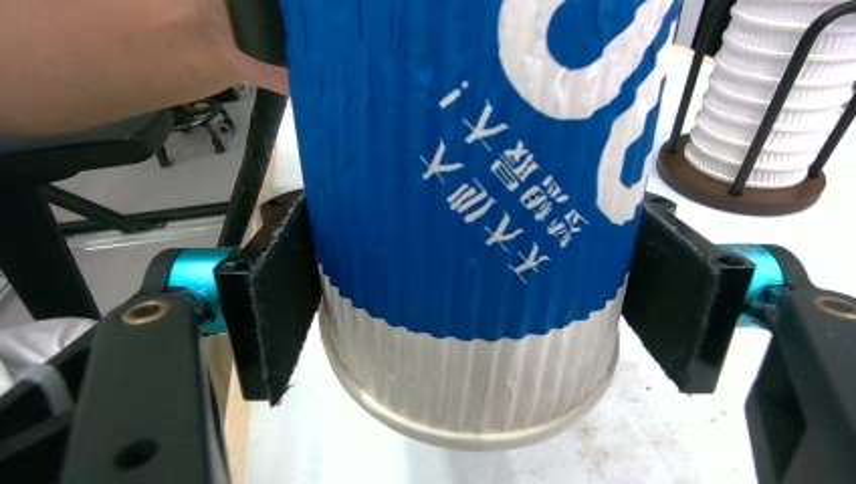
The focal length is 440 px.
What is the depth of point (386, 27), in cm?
5.7
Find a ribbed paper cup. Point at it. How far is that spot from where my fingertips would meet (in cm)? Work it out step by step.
Where the fingertips would meet: at (462, 267), depth ~ 11.2 cm
Ribbed paper cup: at (477, 105), depth ~ 6.0 cm
Forward = object depth - fingertip depth = 6.0 - 11.2 = -5.2 cm
Right of the fingertips ~ -0.2 cm
Down from the fingertips ~ -2.5 cm
Total distance = sqrt(forward**2 + right**2 + down**2) = sqrt((-5.2)**2 + (-0.2)**2 + (-2.5)**2) = 5.8 cm
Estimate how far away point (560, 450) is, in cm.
18.2
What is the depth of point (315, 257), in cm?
9.3
